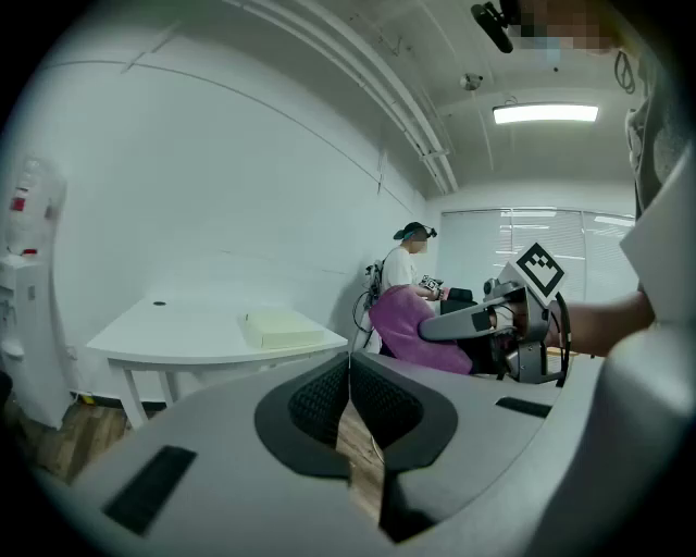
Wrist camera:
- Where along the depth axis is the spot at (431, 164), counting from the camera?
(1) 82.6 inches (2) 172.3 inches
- 1
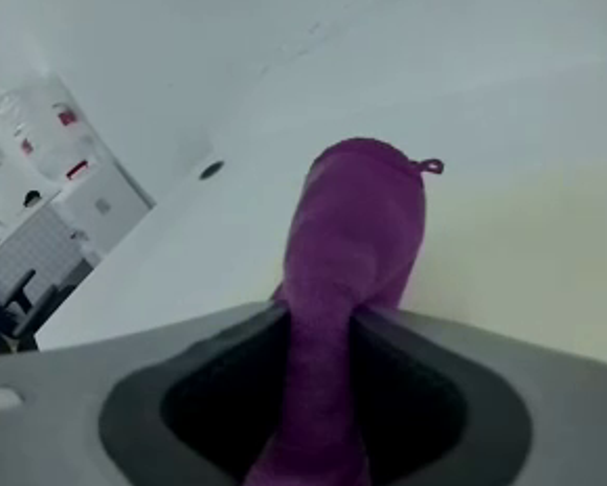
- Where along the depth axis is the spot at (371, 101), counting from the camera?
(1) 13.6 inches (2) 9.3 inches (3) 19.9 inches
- 3
